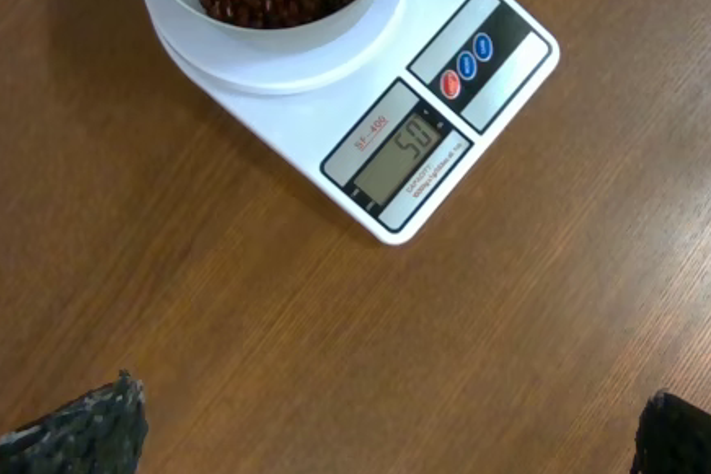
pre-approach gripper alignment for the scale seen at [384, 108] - 0.9 cm to the left and 0.5 cm up
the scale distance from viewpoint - 28.8 cm
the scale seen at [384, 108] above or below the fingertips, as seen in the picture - above
